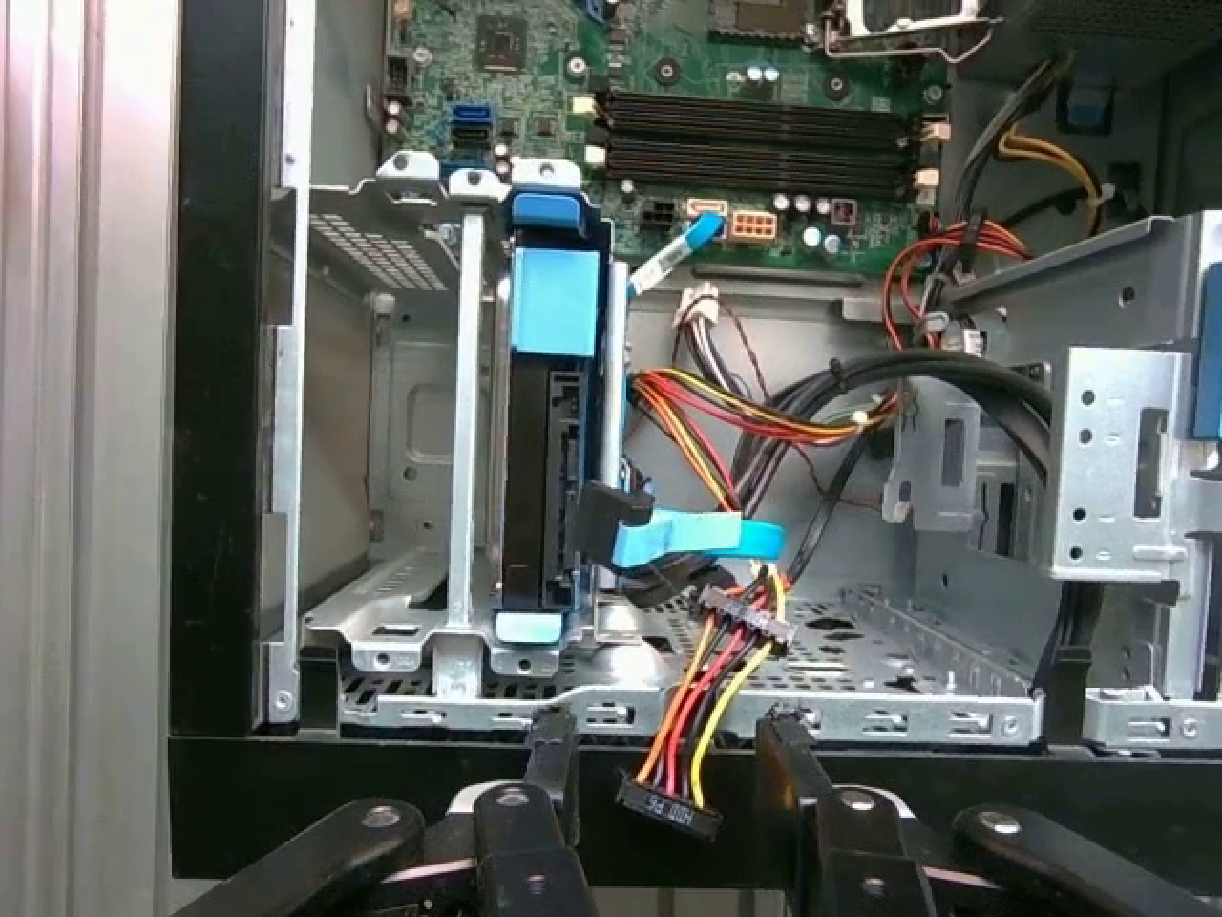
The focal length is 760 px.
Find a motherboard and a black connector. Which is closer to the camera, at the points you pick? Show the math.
Motherboard: at (694, 106), depth ≈ 32.2 cm
Black connector: at (676, 812), depth ≈ 16.5 cm
Compare the depths: 16.5 < 32.2
Closer to the camera: black connector
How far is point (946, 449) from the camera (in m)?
0.297
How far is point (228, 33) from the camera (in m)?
0.168
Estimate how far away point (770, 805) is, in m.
0.132
